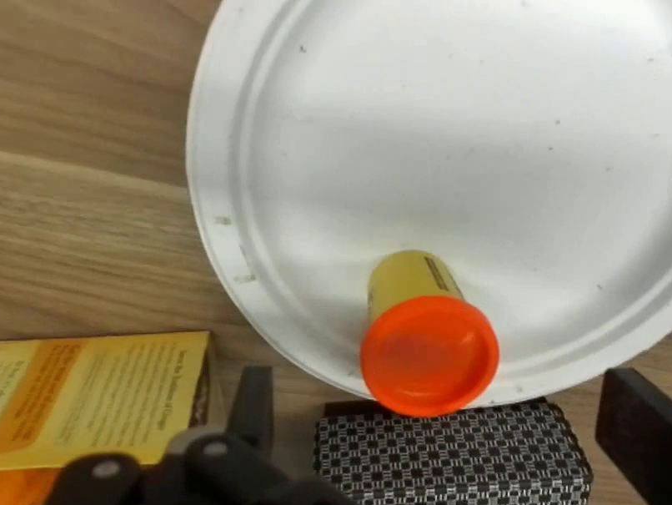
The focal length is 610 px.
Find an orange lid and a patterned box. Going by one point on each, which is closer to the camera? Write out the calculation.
Orange lid: at (429, 347), depth ~ 21.9 cm
Patterned box: at (484, 464), depth ~ 26.0 cm
Compare the depths: 21.9 < 26.0
Closer: orange lid
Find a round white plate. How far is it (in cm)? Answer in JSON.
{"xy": [555, 140], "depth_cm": 23.2}
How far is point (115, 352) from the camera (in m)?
0.27
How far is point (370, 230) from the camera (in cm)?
25.3
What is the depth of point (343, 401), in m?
0.30
